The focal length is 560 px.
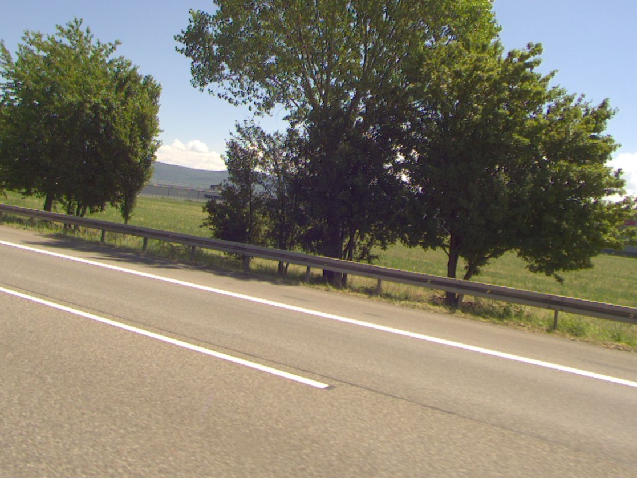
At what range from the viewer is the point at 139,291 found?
9617mm

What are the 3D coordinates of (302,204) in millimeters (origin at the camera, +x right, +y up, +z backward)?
(-582, 1179, -19847)

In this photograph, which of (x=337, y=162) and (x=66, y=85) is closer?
(x=337, y=162)

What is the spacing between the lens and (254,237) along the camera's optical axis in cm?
2223

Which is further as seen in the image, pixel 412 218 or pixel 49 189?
pixel 49 189

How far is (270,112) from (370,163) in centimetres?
508

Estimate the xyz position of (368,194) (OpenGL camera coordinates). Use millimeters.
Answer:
(1586, 1403, -18216)

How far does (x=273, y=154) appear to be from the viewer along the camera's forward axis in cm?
1984

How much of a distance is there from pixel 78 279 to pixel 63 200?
23.6 meters

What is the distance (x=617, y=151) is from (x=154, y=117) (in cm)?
1953

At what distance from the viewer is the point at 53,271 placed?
10.4 meters

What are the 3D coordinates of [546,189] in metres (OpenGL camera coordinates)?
(6.70, 1.42, -16.95)

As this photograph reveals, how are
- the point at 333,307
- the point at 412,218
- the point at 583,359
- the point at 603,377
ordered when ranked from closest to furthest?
the point at 603,377 < the point at 583,359 < the point at 333,307 < the point at 412,218

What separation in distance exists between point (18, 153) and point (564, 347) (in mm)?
25923

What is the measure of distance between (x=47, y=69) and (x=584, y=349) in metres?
25.8

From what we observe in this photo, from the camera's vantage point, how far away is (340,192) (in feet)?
59.3

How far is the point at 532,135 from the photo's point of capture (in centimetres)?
1705

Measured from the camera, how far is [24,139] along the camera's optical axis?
26.6 m

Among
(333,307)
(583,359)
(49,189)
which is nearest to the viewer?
(583,359)

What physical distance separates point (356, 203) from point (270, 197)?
413 cm

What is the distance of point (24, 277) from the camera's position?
933 cm

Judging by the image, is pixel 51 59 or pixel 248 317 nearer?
pixel 248 317

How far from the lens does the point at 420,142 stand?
18.5m
